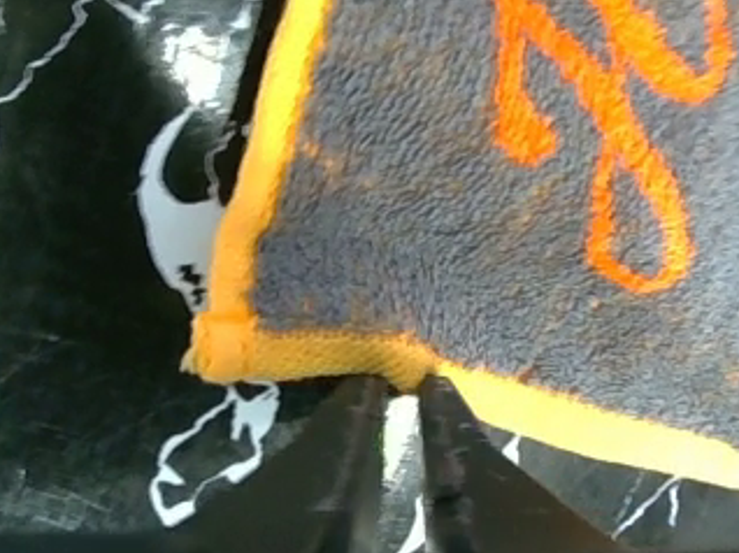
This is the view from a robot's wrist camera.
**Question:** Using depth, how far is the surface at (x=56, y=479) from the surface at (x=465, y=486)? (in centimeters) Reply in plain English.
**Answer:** It's about 7.0 centimetres.

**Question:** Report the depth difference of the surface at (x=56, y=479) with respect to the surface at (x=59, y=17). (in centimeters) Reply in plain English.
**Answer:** The surface at (x=56, y=479) is 2.1 centimetres farther back.

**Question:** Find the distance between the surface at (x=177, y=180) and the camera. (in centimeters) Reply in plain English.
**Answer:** Somewhere near 12.9 centimetres.

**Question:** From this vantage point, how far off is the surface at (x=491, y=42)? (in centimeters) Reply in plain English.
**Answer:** Approximately 14.0 centimetres.

